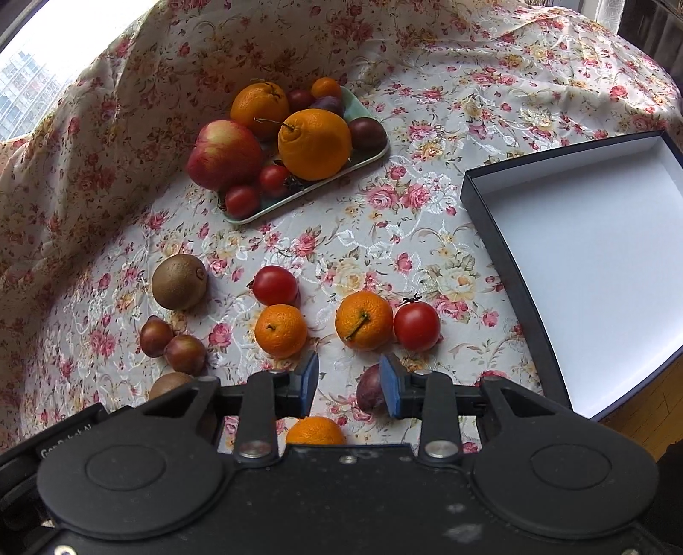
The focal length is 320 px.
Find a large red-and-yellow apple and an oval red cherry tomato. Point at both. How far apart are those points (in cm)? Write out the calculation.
Large red-and-yellow apple: pixel (226, 156), depth ~ 25.5 cm
Oval red cherry tomato: pixel (416, 320), depth ~ 21.1 cm
Offset across the image ~ 20.8 cm
Depth offset = 25.5 - 21.1 = 4.4 cm
Straight-line distance = sqrt(offset across the image**2 + depth offset**2) = sqrt(20.8**2 + 4.4**2) = 21.3 cm
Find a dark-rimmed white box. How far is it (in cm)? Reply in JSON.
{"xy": [579, 228], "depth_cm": 23.2}
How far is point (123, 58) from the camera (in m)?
0.21
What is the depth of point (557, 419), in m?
0.06
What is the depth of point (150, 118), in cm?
27.1
